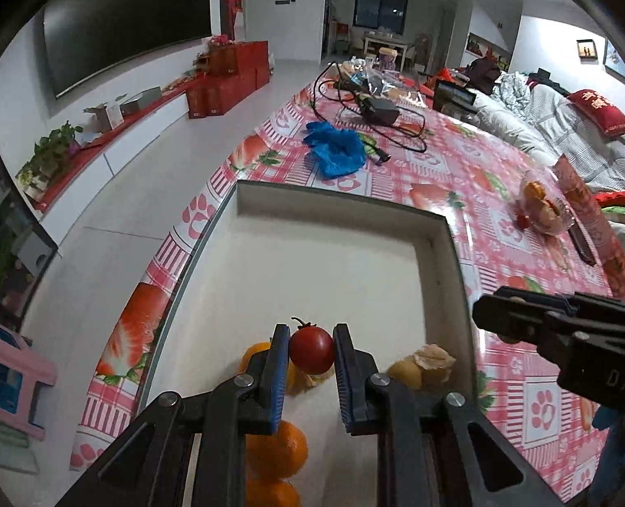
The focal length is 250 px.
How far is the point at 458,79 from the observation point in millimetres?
1715

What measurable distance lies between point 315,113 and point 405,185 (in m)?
0.254

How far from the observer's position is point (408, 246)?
234 millimetres

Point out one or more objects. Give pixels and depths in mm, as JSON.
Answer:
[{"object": "white tray", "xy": [439, 251], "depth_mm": 218}, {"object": "small red tomato", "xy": [312, 349], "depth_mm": 103}, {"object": "husked yellow fruit", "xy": [422, 363], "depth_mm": 142}]

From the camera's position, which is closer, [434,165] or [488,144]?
[434,165]

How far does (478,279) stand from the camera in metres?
0.217

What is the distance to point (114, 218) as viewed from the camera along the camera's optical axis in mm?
986

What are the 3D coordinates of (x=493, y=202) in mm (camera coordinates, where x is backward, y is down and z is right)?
(-310, -84, 279)

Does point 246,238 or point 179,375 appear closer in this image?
point 179,375

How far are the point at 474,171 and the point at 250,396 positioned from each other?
0.461 metres

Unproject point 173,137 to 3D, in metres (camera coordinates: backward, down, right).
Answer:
(-1.493, -0.861, -1.007)

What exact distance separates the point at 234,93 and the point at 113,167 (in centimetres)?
125.8

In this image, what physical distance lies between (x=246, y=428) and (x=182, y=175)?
4.669 feet

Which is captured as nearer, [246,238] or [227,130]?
[246,238]

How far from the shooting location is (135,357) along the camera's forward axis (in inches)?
5.54

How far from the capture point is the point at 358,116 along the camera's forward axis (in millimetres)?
447

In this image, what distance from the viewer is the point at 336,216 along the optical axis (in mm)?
240

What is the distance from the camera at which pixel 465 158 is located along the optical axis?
0.391 metres
